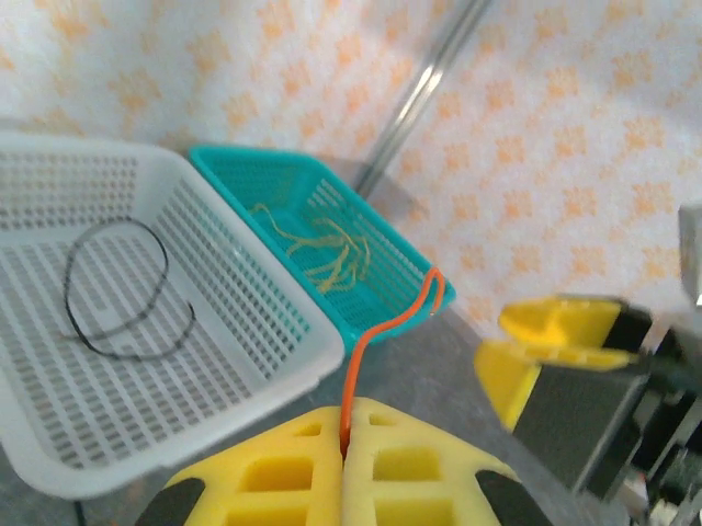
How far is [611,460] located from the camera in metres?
0.170

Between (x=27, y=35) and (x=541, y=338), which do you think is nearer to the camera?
(x=541, y=338)

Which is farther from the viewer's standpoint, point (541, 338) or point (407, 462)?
point (541, 338)

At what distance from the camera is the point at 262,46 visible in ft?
1.775

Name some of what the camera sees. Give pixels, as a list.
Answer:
- orange cable [349, 384]

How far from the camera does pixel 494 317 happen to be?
0.778 m

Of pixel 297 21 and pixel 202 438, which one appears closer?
pixel 202 438

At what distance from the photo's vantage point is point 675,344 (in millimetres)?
193

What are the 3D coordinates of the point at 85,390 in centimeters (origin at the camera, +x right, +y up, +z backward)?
(-21.8, -10.6, -35.7)

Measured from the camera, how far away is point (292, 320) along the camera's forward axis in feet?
1.422

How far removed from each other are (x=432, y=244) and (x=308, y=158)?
0.292 m

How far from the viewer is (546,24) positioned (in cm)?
66.6

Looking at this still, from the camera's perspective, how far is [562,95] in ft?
2.186

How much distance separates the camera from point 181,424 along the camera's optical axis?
1.233 ft

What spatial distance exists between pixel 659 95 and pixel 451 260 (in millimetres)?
396

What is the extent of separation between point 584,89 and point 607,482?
64.5 cm

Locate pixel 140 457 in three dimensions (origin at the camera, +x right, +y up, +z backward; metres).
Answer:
(-0.117, -0.111, -0.244)

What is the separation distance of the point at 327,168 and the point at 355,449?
27.05 inches
